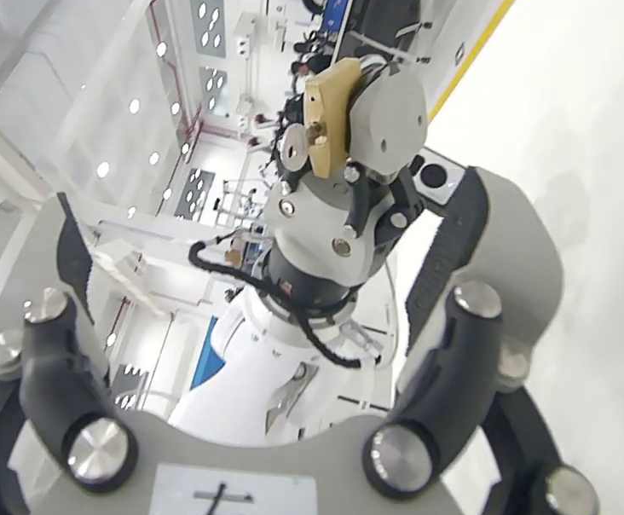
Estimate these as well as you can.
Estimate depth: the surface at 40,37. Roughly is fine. 365 cm.
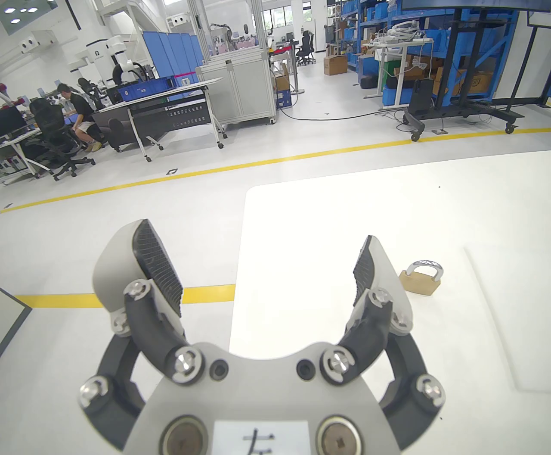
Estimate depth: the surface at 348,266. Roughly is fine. 32 cm.
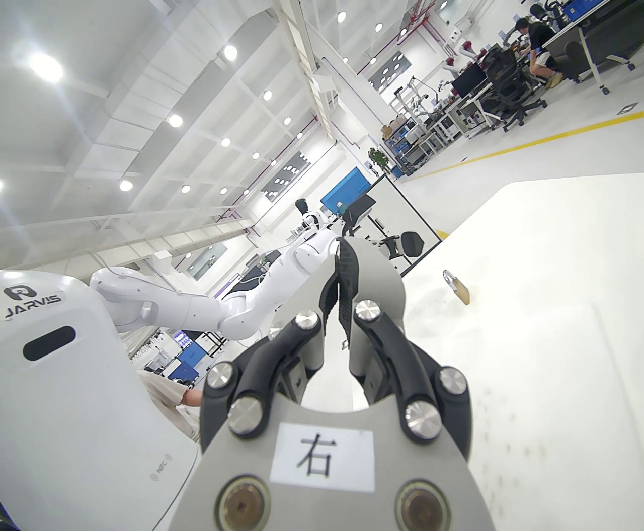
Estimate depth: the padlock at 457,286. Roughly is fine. 41 cm.
